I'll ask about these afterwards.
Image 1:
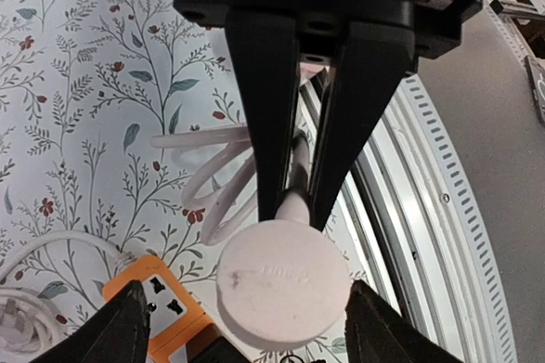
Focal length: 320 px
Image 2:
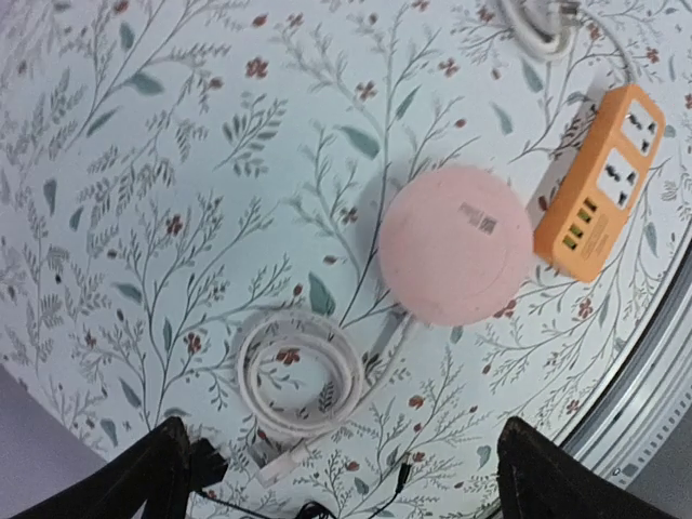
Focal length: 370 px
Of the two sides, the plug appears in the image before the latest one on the left.
